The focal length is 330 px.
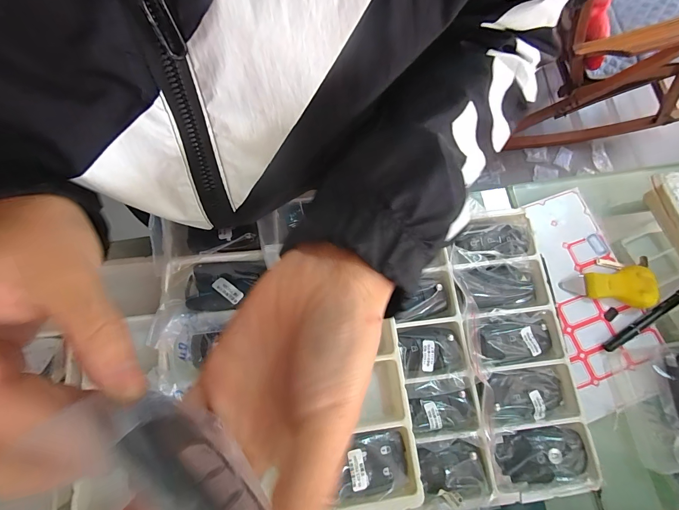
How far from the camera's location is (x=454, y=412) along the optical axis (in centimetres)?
26.8

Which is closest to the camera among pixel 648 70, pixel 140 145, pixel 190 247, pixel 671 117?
pixel 140 145

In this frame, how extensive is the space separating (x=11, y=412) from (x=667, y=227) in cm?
45.3

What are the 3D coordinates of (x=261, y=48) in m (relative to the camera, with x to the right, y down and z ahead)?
(-0.034, -0.090, 0.141)

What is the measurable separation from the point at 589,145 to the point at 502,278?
1.486 metres

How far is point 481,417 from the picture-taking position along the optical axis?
26.7cm

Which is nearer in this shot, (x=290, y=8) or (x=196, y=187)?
(x=290, y=8)

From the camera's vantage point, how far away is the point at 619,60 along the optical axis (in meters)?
0.996

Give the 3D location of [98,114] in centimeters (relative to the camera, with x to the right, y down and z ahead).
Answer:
(-10.6, -6.2, 14.4)

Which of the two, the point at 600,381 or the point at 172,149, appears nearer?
the point at 172,149

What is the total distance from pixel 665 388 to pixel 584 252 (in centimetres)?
13.2

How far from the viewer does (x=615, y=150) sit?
133.6 cm

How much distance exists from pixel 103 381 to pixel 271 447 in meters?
0.071

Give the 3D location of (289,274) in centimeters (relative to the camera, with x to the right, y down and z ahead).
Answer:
(-2.2, 0.9, 14.2)

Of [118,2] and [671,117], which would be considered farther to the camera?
[671,117]

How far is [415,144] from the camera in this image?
15.5cm

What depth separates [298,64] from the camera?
0.149 meters

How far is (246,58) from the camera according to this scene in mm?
144

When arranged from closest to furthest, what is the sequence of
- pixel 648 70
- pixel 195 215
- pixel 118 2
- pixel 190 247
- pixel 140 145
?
pixel 118 2 < pixel 140 145 < pixel 195 215 < pixel 190 247 < pixel 648 70

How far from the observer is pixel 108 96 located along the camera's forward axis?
0.468 ft

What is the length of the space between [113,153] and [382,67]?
0.440 ft

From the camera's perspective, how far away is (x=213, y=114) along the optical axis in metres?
0.163

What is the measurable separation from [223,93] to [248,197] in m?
0.056
